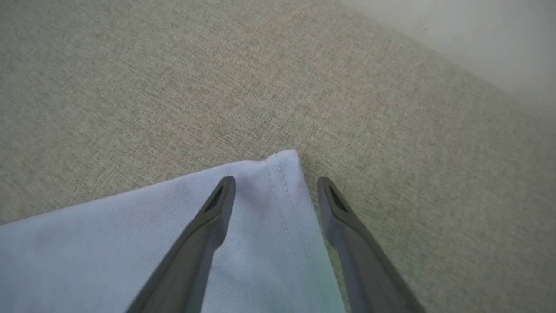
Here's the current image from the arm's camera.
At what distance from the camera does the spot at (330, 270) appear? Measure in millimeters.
About 108 mm from the camera.
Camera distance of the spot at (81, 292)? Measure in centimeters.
10.4 cm.
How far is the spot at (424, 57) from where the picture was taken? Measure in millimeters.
Somewhere near 173 mm.
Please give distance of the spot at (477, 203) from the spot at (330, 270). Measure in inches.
Looks like 4.4 in.
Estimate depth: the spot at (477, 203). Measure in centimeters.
Roughly 13.6 cm from the viewpoint.
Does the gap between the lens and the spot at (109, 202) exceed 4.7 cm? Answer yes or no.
yes
